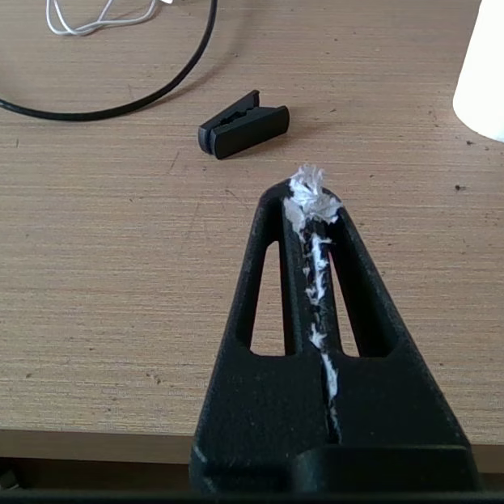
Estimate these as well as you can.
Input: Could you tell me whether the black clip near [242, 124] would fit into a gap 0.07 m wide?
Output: Yes
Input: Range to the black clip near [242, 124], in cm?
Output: The camera is separated from the black clip near [242, 124] by 35 cm.
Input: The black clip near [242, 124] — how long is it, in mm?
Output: The length of the black clip near [242, 124] is about 64 mm.
